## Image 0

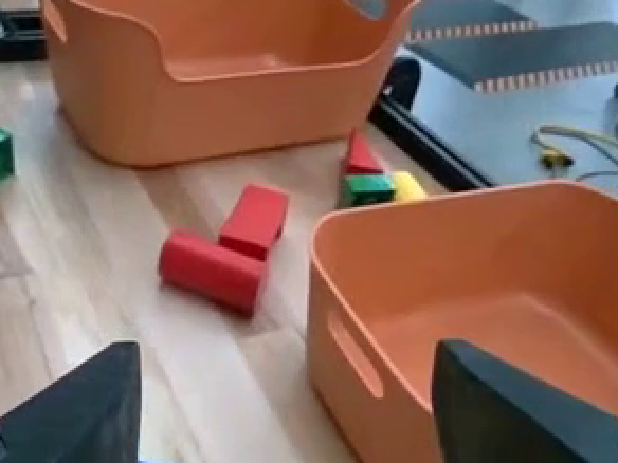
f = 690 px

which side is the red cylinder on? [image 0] left
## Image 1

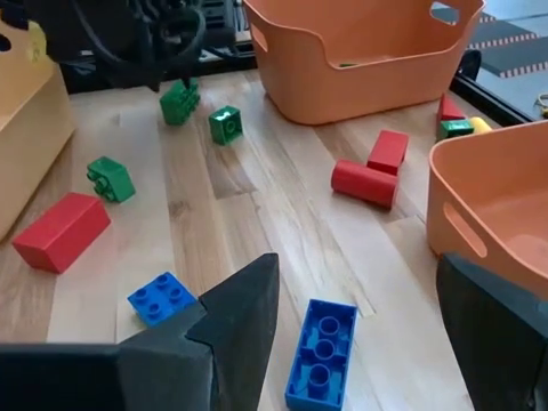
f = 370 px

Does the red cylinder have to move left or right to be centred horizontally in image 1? left
